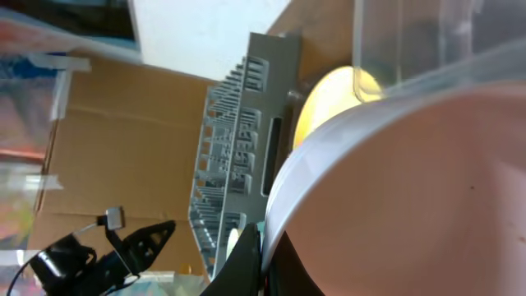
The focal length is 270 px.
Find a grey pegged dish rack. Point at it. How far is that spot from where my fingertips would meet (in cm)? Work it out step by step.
Where the fingertips would meet: at (260, 244), depth: about 9.5 cm
Grey pegged dish rack: at (245, 101), depth: about 48.2 cm
Forward = object depth - fingertip depth = 48.2 - 9.5 = 38.7 cm
Right of the fingertips: about -2.7 cm
Down from the fingertips: about -11.6 cm
Straight-line distance = sqrt(forward^2 + right^2 + down^2) = sqrt(38.7^2 + (-2.7)^2 + (-11.6)^2) = 40.5 cm
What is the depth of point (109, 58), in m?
1.04
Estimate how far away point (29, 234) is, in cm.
93.2
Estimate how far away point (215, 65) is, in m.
1.00
